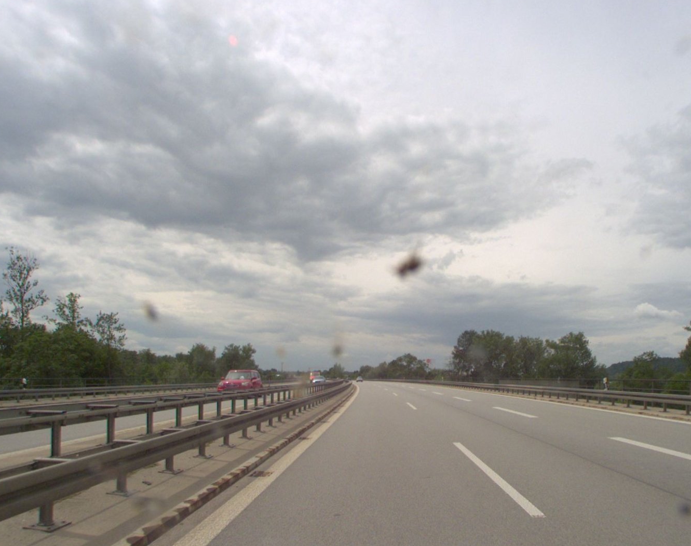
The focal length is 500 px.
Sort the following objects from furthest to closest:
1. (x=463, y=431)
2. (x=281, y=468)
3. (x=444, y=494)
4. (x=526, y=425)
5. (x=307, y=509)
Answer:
1. (x=526, y=425)
2. (x=463, y=431)
3. (x=281, y=468)
4. (x=444, y=494)
5. (x=307, y=509)

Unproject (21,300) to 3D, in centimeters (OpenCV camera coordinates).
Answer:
(-4377, 416, 7193)

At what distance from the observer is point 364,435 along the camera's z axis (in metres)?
12.2

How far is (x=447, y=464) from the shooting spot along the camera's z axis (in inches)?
309

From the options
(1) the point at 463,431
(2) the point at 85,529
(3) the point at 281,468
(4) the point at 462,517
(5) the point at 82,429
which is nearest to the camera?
(2) the point at 85,529

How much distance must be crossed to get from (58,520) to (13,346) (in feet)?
226

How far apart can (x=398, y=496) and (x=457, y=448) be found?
13.8 feet

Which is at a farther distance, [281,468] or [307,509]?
[281,468]

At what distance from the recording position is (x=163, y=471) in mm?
6822

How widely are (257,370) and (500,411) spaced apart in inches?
615

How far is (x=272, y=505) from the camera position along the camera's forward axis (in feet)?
18.3

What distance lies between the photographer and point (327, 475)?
287 inches

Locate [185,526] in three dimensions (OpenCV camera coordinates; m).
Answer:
(-1.64, 2.55, 4.89)

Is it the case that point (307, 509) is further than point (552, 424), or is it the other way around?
point (552, 424)

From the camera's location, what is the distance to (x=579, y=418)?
1530 centimetres

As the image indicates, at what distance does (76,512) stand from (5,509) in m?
1.58

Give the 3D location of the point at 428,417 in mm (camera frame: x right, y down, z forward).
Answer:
(3031, 5152, 17621)

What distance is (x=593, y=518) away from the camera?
15.1 ft

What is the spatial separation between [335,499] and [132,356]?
75438 mm

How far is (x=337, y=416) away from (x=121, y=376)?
69920 mm

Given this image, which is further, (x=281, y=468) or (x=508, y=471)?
(x=281, y=468)

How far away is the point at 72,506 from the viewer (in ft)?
16.2

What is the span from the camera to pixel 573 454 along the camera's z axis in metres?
8.52
